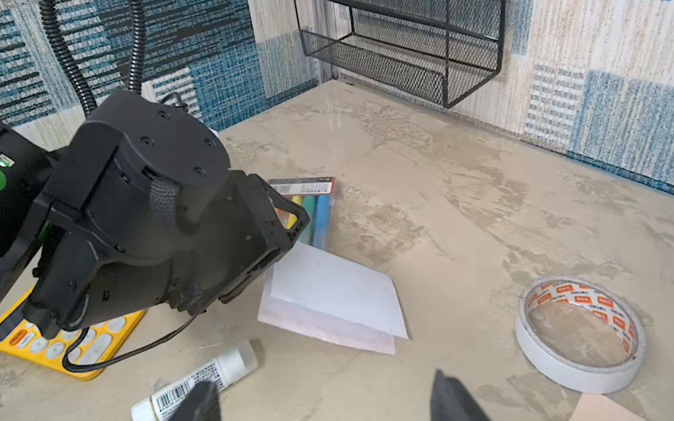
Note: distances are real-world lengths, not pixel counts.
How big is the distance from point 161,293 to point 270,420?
153 millimetres

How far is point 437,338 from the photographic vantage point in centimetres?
38.6

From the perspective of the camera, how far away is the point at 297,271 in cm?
34.4

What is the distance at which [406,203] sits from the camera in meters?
0.53

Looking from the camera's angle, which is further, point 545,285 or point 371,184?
point 371,184

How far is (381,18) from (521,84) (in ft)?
0.90

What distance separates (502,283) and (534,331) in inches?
2.87

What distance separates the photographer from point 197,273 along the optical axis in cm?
27.0

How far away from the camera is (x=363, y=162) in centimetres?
61.0

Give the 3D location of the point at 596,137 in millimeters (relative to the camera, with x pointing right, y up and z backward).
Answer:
(344, 94, -562)

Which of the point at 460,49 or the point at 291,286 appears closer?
the point at 291,286

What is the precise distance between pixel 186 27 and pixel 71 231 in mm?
588

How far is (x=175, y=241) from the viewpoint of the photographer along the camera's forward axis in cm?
21.2

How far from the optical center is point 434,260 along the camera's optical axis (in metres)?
0.46

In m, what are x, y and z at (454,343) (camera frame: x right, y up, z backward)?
(0.102, -0.106, -0.382)

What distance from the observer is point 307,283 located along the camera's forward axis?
0.34 m

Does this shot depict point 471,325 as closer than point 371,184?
Yes

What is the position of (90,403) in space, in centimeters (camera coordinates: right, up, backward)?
(-21.2, -15.3, -37.4)

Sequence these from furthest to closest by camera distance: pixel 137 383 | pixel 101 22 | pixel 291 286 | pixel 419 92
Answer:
pixel 101 22, pixel 419 92, pixel 137 383, pixel 291 286

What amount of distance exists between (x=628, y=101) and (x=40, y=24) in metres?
0.79

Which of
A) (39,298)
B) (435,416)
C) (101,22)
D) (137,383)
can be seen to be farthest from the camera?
(101,22)

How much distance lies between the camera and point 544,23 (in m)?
0.55

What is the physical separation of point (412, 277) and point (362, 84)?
492 millimetres
